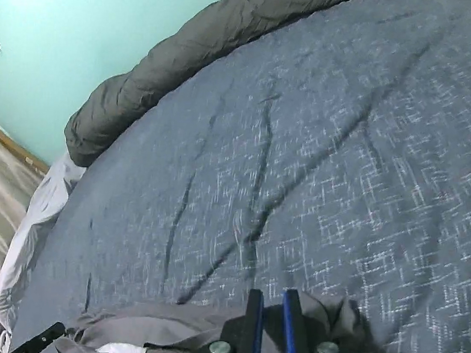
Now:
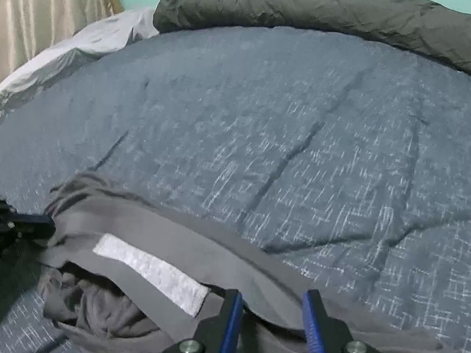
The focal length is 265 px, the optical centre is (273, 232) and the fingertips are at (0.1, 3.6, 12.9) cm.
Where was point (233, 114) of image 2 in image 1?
[141, 213]
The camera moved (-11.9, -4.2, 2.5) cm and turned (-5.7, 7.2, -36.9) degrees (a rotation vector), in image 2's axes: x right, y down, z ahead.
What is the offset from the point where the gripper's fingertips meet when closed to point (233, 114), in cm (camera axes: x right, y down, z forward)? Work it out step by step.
Match in image 1: (141, 213)
Lens distortion: too large to triangulate
Depth ~ 29.5 cm
Right of the camera ~ -4.8 cm
Down from the camera ~ -14.3 cm
Offset = (right, down, depth) - fingertips = (-4.8, -14.3, 29.5) - (0.1, 3.6, 12.9) = (-4.9, -17.9, 16.6) cm
Between the fingers? no
